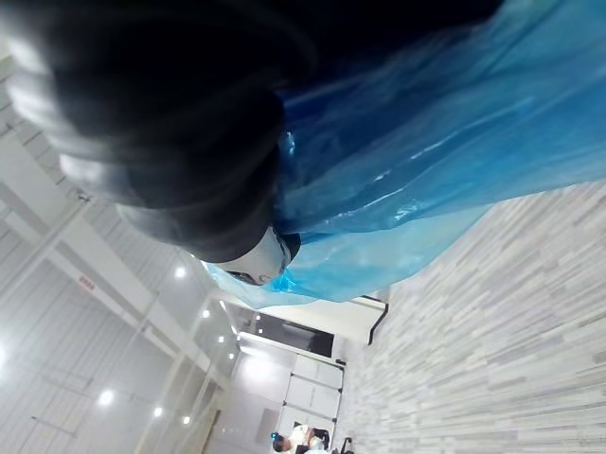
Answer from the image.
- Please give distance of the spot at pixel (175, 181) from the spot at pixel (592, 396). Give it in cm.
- 130.9 centimeters
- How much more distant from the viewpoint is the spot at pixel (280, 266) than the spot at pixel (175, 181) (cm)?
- 4.3 centimeters
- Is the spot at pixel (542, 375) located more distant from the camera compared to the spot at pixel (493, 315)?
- No
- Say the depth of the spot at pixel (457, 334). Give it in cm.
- 174.0 centimeters
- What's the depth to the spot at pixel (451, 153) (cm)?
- 8.0 centimeters
